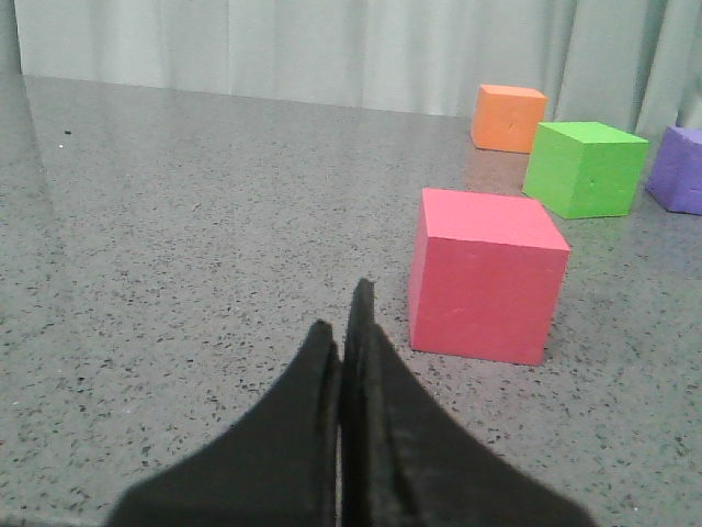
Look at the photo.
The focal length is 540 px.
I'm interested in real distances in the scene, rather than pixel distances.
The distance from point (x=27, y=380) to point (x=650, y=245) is 38.9 cm.
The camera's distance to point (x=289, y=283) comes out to 30.1 cm.
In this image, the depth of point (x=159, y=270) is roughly 30.2 cm.
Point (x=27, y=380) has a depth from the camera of 21.6 cm.
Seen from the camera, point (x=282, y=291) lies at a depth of 29.2 cm.
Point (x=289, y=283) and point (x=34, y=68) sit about 66.2 cm from each other.
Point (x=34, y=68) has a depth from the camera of 75.3 cm.
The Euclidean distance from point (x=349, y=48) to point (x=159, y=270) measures 50.5 cm.
